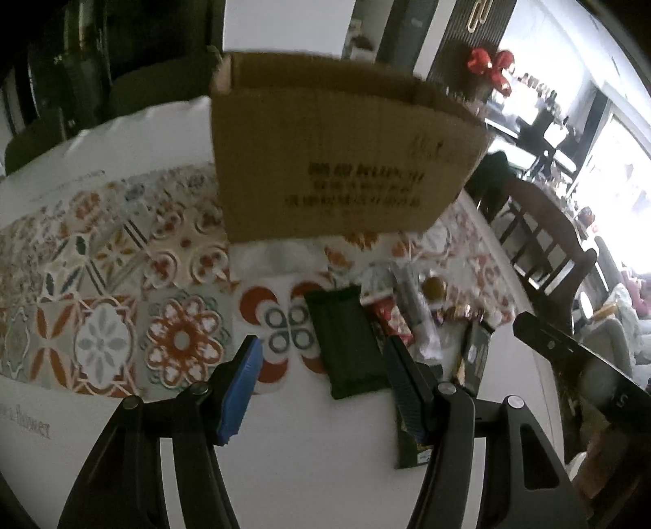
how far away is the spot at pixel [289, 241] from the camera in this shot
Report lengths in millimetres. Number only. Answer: 245
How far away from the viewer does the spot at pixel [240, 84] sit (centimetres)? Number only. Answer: 19.9
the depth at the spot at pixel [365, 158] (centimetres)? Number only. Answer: 16.8
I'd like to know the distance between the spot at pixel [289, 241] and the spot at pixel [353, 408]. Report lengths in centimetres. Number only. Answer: 16.4
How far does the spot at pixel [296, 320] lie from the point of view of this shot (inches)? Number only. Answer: 8.1
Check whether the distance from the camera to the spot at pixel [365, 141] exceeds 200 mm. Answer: no
